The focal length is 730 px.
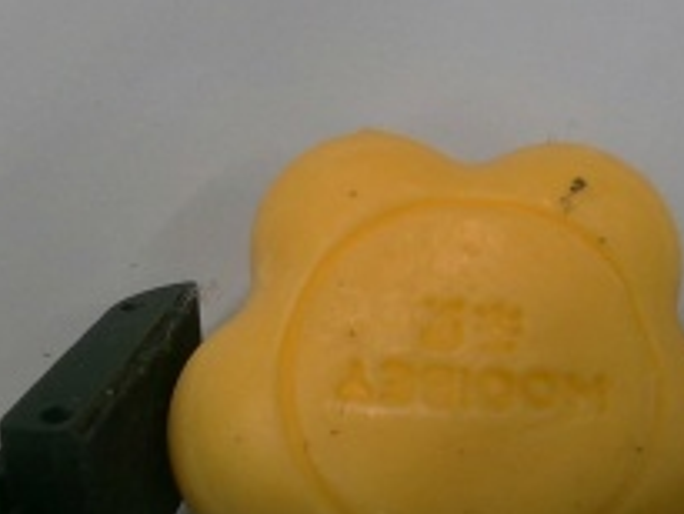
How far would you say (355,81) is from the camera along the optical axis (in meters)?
0.125

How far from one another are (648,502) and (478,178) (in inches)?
1.55

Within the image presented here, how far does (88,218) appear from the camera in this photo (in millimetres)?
118

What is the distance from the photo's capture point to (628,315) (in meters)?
0.077

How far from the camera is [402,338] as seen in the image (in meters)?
0.076

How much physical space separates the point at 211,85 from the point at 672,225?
0.078 metres

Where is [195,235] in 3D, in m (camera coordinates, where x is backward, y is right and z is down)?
(-0.117, -0.023, -0.003)

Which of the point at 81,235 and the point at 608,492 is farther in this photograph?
the point at 81,235

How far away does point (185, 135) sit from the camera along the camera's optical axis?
12.2 centimetres

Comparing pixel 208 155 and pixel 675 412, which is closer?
pixel 675 412

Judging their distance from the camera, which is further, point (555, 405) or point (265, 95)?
point (265, 95)

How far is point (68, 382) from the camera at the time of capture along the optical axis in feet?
0.232

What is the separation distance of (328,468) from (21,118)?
0.086 meters

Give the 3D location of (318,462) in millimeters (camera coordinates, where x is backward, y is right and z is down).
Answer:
(-73, -2, 21)

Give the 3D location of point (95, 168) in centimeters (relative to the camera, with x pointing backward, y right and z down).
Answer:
(-12.1, -4.0, -1.4)

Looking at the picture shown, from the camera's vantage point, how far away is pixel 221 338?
7.1 centimetres

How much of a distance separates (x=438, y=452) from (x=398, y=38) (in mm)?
80

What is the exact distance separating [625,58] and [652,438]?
0.252 ft

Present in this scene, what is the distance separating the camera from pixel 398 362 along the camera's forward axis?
7.5 centimetres

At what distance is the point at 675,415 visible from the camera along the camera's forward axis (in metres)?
0.074

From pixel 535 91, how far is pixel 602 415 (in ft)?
0.222
